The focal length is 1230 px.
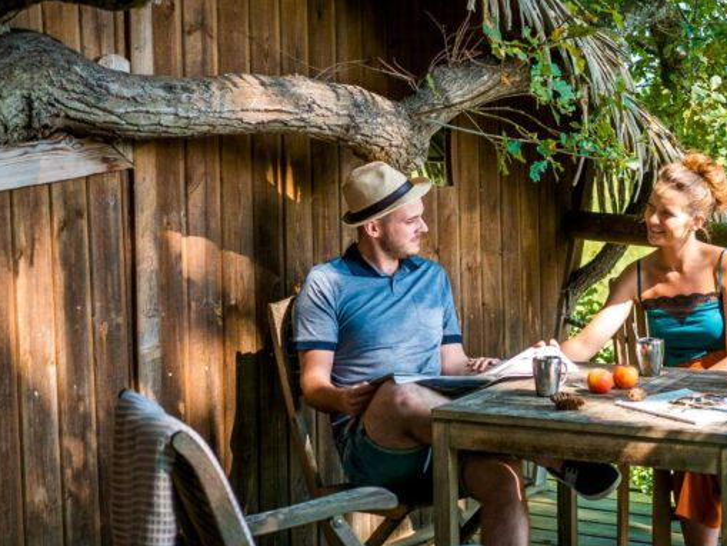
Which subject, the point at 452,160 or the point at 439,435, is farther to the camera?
the point at 452,160

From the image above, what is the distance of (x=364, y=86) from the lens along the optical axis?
16.1ft

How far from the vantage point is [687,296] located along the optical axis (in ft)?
13.6

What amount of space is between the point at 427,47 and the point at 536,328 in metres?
1.52

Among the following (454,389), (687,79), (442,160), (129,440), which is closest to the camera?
(129,440)

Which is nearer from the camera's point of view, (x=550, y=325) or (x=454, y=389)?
(x=454, y=389)

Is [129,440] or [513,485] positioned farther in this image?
[513,485]

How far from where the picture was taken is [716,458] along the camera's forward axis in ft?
9.76

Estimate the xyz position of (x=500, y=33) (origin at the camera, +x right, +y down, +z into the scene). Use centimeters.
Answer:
(52, -90, 461)

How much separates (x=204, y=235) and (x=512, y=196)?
191 cm

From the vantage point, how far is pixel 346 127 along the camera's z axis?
4.34m

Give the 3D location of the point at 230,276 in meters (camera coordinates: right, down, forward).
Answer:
(-0.45, 0.01, 4.33)

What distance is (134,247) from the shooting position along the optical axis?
12.9ft

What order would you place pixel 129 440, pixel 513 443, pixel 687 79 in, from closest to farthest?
pixel 129 440, pixel 513 443, pixel 687 79

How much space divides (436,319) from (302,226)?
2.27 feet

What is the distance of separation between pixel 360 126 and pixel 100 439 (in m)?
1.39

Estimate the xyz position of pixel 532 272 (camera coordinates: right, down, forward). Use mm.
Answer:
(806, -3, 5844)

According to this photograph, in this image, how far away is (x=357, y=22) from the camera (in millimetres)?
4853

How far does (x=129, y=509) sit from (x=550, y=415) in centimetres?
117

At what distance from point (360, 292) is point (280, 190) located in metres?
0.63

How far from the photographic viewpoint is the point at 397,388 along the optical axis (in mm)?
3767

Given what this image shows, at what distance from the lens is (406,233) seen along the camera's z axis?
4103 mm

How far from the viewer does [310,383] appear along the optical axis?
3.97 m
